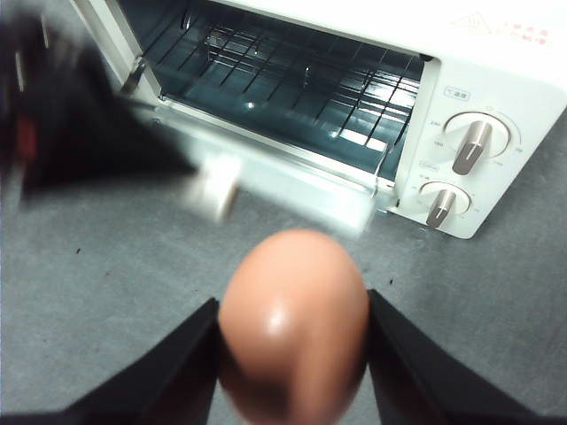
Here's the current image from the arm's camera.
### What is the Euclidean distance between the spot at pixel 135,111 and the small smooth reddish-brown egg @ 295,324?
about 45.3 centimetres

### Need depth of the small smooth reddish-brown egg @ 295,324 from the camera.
about 9.2 centimetres

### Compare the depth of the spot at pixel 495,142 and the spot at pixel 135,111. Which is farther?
the spot at pixel 135,111

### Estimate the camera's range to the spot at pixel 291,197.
about 40.5 centimetres

